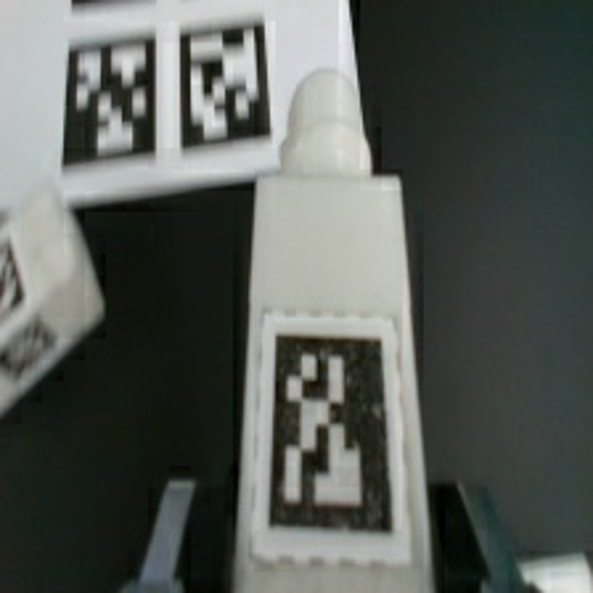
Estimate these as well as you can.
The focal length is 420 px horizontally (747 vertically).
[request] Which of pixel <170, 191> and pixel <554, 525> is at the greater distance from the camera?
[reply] Pixel <170, 191>
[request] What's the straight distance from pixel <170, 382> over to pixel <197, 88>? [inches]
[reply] About 3.7 inches
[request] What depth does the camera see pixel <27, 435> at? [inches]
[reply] About 7.4 inches
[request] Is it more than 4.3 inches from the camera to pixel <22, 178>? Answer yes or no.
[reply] Yes
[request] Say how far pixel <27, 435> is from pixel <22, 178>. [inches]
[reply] About 3.0 inches
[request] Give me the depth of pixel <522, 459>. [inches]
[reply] About 7.5 inches
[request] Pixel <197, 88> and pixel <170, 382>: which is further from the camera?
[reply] Pixel <197, 88>
